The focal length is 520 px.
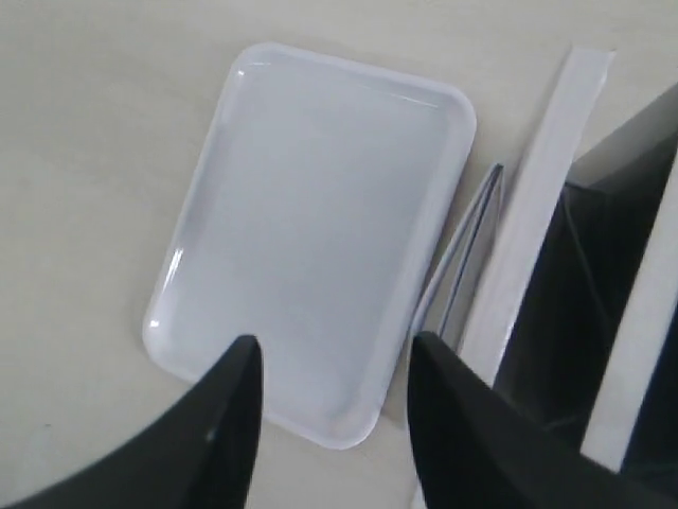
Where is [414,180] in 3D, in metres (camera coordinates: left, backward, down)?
(-0.055, -0.369, -0.037)

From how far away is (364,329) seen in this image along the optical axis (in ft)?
1.208

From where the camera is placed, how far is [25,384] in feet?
1.469

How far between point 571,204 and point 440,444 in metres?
0.277

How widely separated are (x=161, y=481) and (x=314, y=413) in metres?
0.323

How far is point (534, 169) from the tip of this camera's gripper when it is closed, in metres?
0.080

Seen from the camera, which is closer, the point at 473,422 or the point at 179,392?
the point at 473,422

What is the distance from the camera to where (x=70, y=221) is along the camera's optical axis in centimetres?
45.2

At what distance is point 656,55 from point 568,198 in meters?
0.108

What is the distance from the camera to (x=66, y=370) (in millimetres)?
438

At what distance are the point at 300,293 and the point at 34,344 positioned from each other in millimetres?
245

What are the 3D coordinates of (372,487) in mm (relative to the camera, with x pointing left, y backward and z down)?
(-24, -358, 173)

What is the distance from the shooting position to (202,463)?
68 mm

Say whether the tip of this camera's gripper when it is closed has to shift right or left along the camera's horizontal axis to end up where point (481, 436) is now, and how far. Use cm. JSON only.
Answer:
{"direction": "right", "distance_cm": 2.2}

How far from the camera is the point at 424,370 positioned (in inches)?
3.97

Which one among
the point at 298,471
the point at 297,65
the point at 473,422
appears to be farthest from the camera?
the point at 297,65

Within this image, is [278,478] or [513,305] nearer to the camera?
[513,305]

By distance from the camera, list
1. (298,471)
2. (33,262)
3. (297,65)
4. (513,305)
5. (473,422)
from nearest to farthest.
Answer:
(473,422), (513,305), (298,471), (297,65), (33,262)

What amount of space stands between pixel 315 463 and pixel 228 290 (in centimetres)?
14.1

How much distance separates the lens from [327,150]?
390 mm

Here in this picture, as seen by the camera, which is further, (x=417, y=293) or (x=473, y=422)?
(x=417, y=293)

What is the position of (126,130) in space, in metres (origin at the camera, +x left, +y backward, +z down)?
(0.178, -0.444, -0.086)

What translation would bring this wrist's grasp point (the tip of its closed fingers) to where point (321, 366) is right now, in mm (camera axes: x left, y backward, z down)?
(11, -254, 64)

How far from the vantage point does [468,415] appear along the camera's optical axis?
8.4 cm

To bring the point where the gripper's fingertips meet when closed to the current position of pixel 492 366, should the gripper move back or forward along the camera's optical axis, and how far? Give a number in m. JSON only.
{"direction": "forward", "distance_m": 0.025}

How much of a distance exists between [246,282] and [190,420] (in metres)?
0.322

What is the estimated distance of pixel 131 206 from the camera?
0.436 meters
